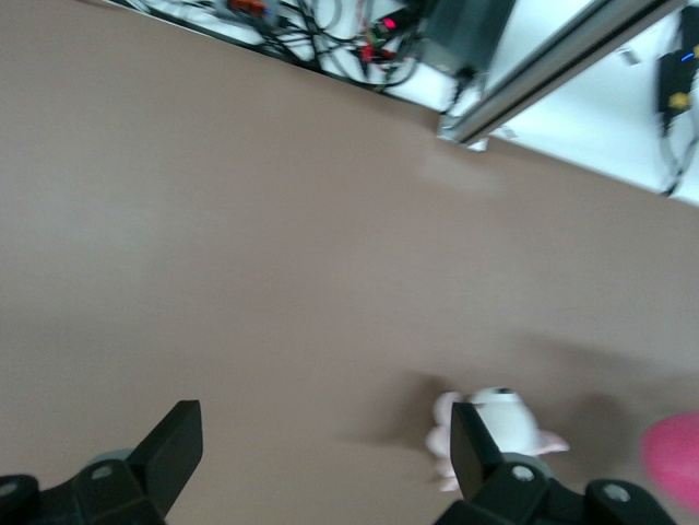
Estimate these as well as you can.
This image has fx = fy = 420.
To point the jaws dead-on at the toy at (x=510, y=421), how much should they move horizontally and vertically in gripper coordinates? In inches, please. It's 8.1in to the right and 6.3in down.
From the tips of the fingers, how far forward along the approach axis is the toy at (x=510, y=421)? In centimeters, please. 34.7cm more.
